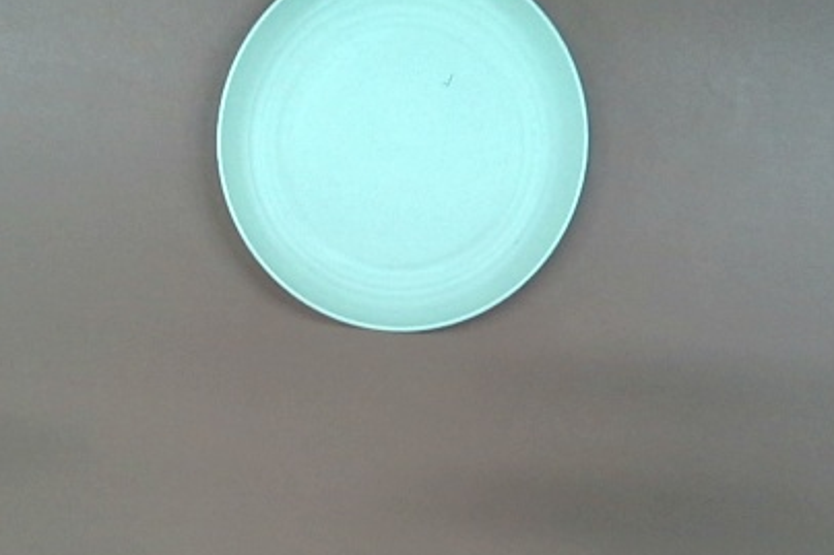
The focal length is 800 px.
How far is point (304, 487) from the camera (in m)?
0.565
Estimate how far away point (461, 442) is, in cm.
55.7
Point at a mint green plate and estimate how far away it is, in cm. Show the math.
Location: (405, 104)
Endpoints: (217, 140), (587, 140)
Span in the image = 587 - 217 = 370 px
True span ≈ 22.6 cm
Depth = focal length · true span / span in the image = 800 · 22.6 / 370 = 48.9 cm
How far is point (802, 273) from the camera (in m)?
0.530
